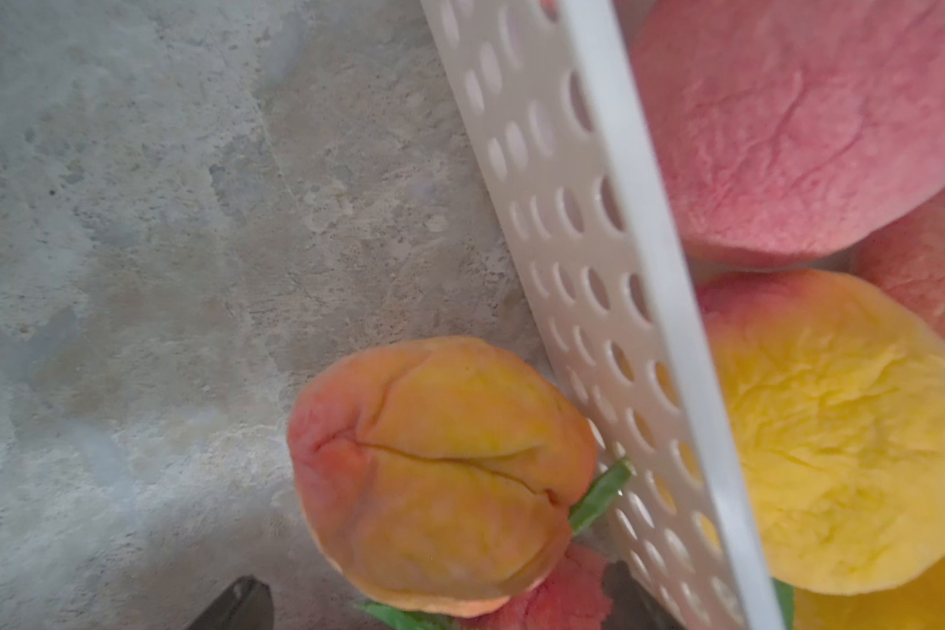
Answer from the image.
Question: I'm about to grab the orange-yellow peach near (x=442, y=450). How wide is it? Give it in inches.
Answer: 2.4

